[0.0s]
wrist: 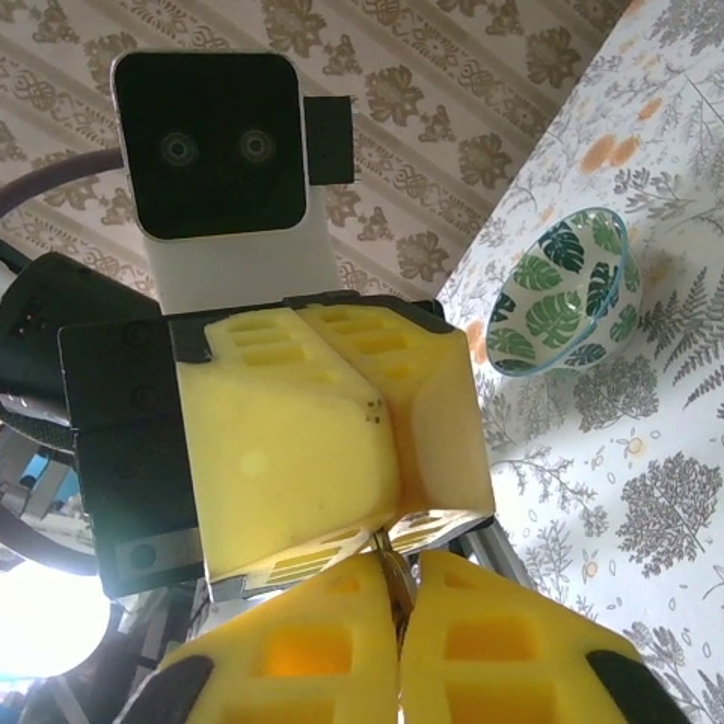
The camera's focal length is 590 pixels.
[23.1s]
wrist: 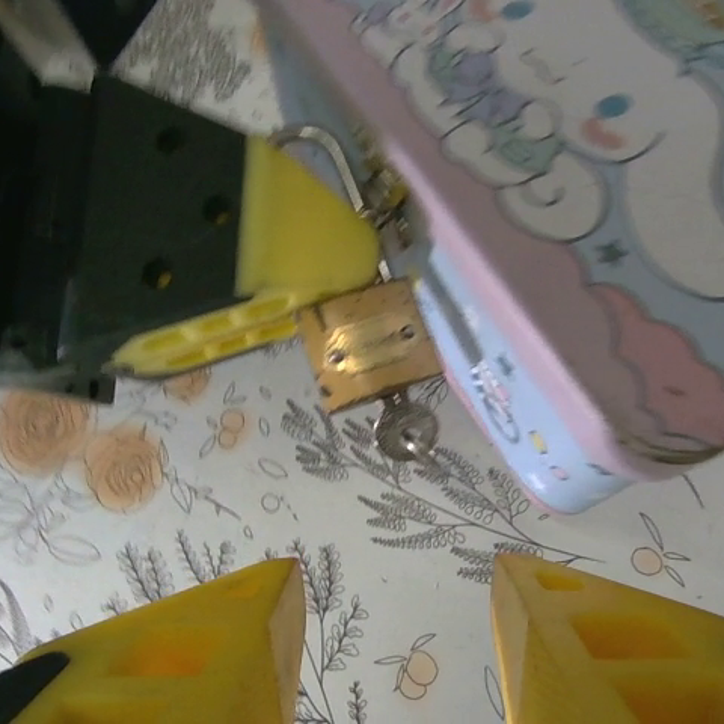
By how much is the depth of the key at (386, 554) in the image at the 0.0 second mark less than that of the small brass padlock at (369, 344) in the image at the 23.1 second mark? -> 5.0cm
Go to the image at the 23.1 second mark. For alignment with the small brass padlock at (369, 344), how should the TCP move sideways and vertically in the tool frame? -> 0.6cm to the left / 1.7cm up
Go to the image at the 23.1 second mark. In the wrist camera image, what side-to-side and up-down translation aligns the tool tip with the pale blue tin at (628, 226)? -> 4.3cm to the right / 4.8cm up
